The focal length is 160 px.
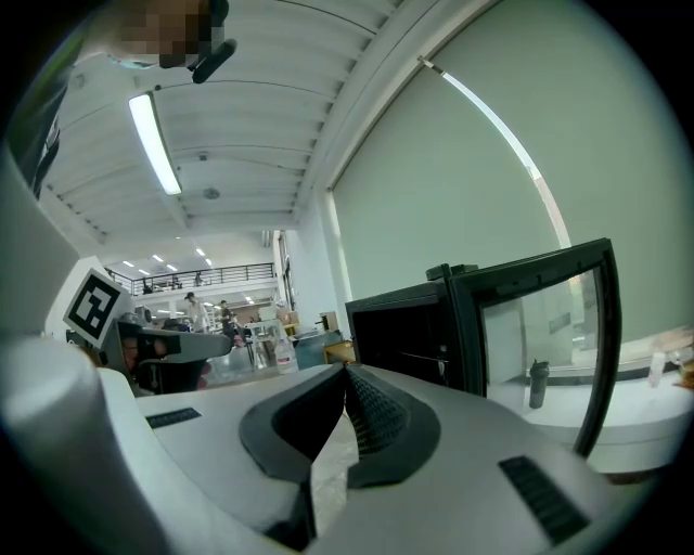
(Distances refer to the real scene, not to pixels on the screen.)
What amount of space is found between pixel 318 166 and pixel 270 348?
122.44 inches

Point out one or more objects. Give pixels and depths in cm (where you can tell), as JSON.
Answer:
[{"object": "fridge", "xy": [407, 331], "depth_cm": 53.2}, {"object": "door", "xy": [541, 326]}]

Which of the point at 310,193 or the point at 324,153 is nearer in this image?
the point at 324,153

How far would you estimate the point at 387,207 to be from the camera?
4.039ft

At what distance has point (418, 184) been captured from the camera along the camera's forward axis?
0.950 m

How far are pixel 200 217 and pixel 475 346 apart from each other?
344.7 cm

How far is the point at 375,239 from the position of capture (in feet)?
4.613

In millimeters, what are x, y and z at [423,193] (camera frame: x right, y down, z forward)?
(512, -579, 929)

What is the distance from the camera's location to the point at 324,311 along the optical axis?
83.66 inches

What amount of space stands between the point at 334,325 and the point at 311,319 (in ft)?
3.410

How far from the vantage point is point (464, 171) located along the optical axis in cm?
67.0

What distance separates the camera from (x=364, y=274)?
1.610 m

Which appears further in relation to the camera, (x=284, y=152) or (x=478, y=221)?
(x=284, y=152)

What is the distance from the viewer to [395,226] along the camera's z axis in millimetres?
1188

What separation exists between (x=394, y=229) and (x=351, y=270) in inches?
29.19

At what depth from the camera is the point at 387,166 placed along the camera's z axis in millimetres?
1148

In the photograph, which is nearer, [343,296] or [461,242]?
[461,242]

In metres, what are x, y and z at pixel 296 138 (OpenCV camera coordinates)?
(-0.550, -1.627, 1.447)
